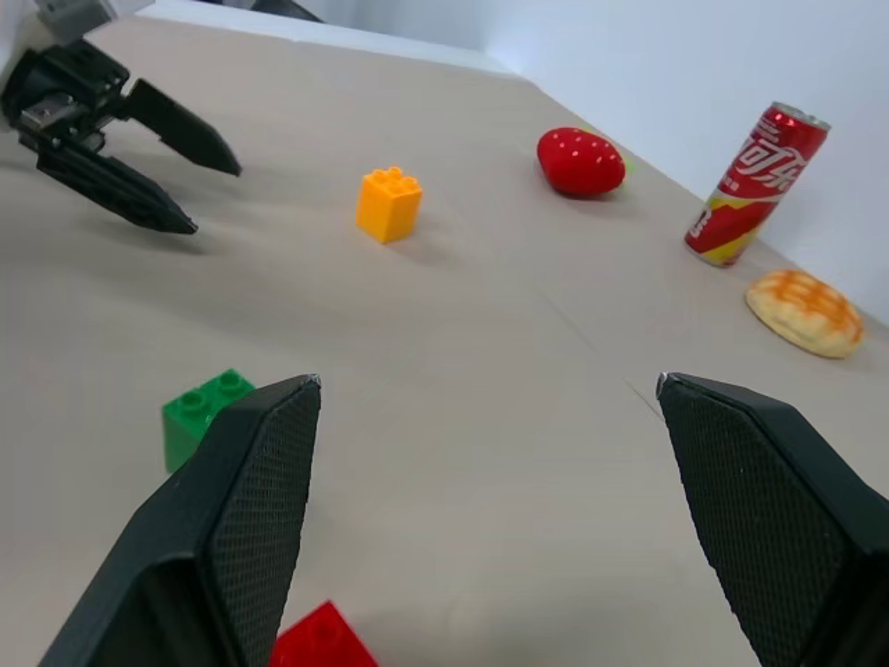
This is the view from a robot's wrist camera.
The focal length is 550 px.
Q1. If one person said the green cube near (189, 413) is left of the yellow-orange cube near (391, 198) and another said the yellow-orange cube near (391, 198) is left of the green cube near (189, 413), which claim would be right, the first claim or the second claim?
A: the second claim
B: the first claim
A1. B: the first claim

Q2. To bring the yellow-orange cube near (391, 198) toward the green cube near (189, 413), should the gripper drag it leftward in the image?
A: no
B: yes
A2. B: yes

Q3. Would the camera flash's light be weaker by the time it reached the green cube near (189, 413) than at the yellow-orange cube near (391, 198)?
A: no
B: yes
A3. A: no

Q4. Is the sign of range_to(the green cube near (189, 413)) minus range_to(the yellow-orange cube near (391, 198)) positive or negative?
A: negative
B: positive
A4. A: negative

